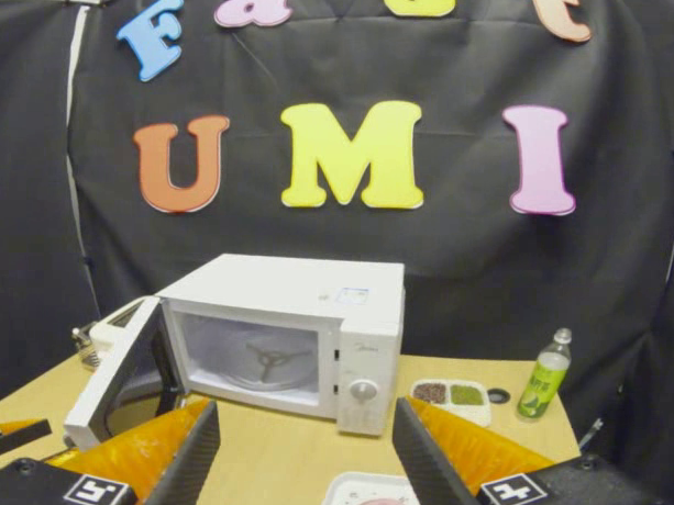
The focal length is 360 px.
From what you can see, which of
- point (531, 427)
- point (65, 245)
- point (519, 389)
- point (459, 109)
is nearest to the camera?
point (531, 427)

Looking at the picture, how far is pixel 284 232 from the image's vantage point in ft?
3.04

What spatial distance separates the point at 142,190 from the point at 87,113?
17.47 inches

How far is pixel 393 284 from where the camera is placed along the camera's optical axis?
2.036 feet

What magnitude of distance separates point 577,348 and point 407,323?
20.88 inches

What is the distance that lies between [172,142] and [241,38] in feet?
1.33

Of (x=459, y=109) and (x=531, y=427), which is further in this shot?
(x=459, y=109)

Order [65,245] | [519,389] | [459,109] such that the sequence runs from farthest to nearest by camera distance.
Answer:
1. [65,245]
2. [459,109]
3. [519,389]

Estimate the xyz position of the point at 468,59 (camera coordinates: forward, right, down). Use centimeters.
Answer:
(71.4, 34.8, -55.0)

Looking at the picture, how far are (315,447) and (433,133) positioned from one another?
0.80 m

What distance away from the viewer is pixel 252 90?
833 millimetres

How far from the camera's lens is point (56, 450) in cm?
39.1

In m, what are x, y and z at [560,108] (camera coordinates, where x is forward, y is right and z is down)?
(0.675, 0.572, -0.413)

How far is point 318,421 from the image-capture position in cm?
56.9

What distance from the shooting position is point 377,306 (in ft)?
1.73

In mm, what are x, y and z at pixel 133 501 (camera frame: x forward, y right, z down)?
(57, -51, 74)

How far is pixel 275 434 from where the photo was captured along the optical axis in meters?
0.53

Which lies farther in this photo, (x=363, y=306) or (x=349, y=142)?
(x=349, y=142)

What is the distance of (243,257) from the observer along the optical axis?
0.82 m

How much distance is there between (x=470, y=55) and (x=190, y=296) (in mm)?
899

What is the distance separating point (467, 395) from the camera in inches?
23.76

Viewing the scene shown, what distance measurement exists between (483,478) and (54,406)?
2.683 feet
